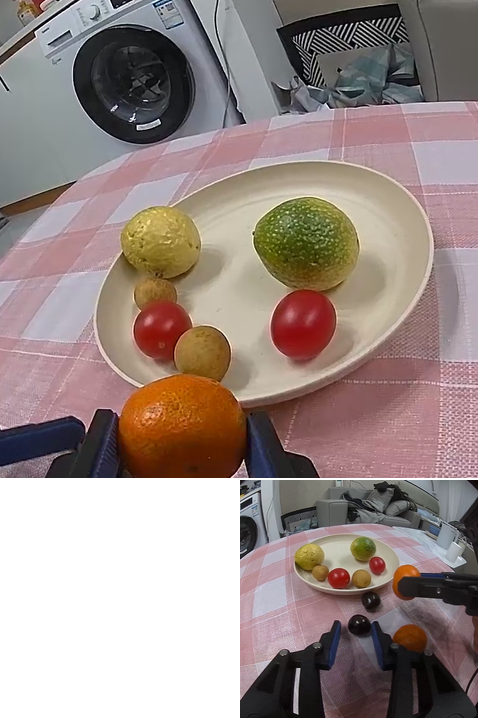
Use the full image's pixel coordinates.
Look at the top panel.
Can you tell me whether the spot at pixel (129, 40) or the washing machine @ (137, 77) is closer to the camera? spot at pixel (129, 40)
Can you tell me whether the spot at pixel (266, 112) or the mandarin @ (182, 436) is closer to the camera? mandarin @ (182, 436)
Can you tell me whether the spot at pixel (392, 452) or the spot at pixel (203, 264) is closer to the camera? spot at pixel (392, 452)
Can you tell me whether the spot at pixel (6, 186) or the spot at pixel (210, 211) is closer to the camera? spot at pixel (210, 211)
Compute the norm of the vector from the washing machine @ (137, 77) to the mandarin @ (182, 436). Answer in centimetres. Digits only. 161.5
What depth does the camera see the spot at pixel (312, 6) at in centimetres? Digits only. 146.5
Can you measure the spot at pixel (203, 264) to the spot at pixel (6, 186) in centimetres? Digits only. 221.3
